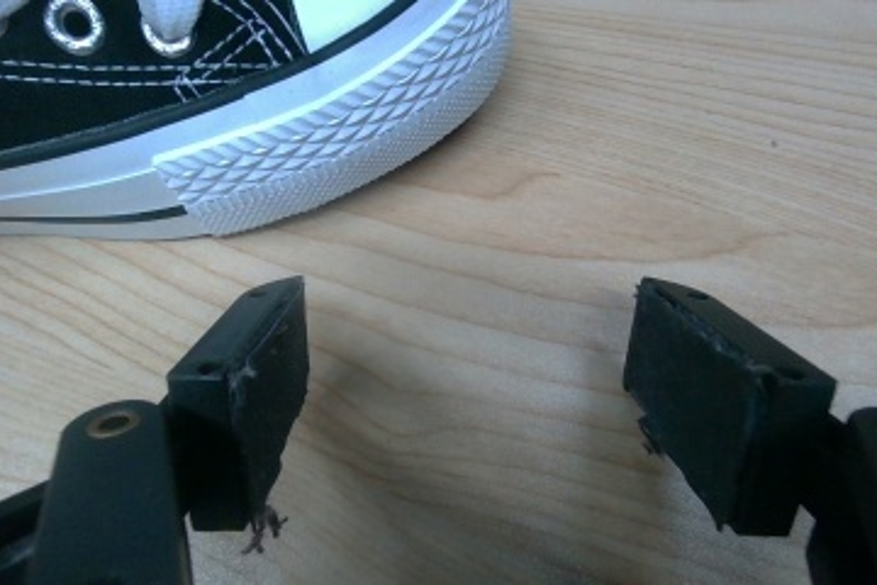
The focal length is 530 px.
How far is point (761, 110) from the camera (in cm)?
14.4
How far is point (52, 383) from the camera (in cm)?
11.6
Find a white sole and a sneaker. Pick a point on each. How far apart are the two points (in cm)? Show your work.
White sole: pixel (317, 132), depth: about 10.9 cm
Sneaker: pixel (113, 118), depth: about 10.7 cm
Gap across the image: about 4.1 cm
Depth gap = 10.9 - 10.7 = 0.2 cm
Total distance = sqrt(gap across the image^2 + depth gap^2) = sqrt(4.1^2 + 0.2^2) = 4.1 cm
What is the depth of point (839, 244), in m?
0.121
